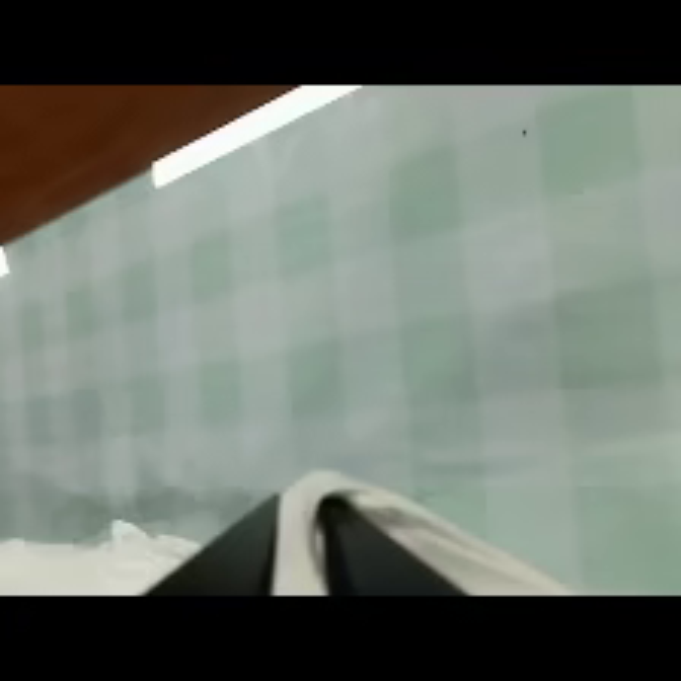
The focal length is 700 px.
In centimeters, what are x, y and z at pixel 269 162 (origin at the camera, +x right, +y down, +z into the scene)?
(-1.6, -12.6, 40.7)

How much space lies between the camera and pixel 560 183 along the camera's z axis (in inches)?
11.63

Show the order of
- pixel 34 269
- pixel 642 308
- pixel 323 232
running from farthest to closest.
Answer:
pixel 34 269 → pixel 323 232 → pixel 642 308

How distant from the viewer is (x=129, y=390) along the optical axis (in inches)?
19.66

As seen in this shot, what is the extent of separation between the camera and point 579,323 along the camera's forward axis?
0.291 meters

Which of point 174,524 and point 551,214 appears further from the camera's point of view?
point 174,524

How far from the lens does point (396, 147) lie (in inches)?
13.75

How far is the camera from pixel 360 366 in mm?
365

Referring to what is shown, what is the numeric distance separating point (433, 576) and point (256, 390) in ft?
0.923

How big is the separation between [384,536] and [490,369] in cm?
17.3

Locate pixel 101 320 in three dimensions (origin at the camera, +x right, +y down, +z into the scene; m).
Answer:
(-0.145, -0.043, 0.520)

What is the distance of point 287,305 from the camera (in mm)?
399

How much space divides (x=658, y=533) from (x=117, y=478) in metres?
0.363

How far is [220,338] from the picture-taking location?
0.436 metres

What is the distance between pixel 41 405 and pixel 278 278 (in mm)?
282

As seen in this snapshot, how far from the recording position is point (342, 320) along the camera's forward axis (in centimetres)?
37.3

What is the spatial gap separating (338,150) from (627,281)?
6.58 inches

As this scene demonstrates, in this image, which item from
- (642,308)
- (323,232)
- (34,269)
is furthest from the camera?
(34,269)

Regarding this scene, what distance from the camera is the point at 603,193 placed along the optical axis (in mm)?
284

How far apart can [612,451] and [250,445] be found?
0.677ft

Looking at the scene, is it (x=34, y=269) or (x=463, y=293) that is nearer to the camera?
(x=463, y=293)

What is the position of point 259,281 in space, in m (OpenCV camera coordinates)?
(-0.021, -0.058, 0.412)

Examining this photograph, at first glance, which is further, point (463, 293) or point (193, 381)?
point (193, 381)
